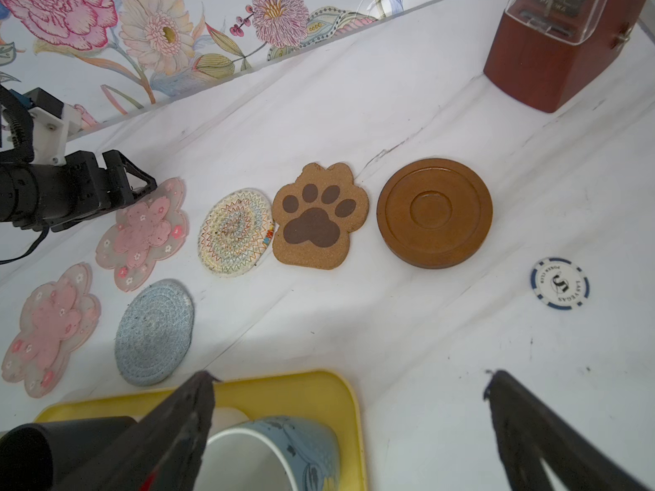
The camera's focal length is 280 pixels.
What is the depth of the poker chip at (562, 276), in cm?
22.5
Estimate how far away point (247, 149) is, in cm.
39.5
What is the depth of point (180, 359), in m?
0.297
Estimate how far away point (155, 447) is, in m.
0.068
